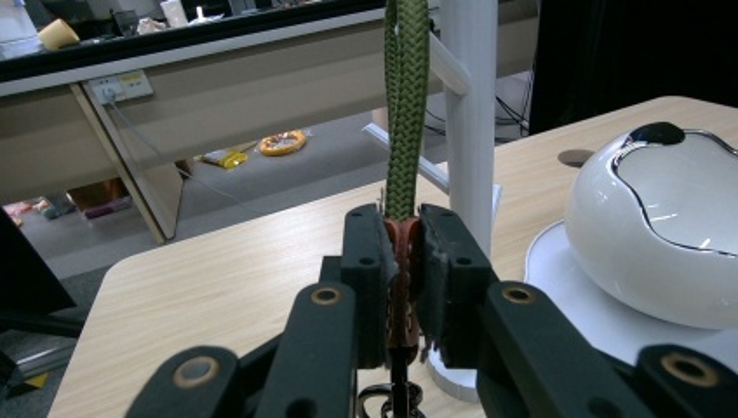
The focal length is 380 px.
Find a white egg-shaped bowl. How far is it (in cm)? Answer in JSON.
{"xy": [662, 255], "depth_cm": 19.3}
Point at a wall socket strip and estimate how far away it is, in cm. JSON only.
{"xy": [124, 86], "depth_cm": 123.9}
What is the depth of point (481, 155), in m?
0.157
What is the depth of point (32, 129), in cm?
123.9
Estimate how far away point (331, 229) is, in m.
0.399
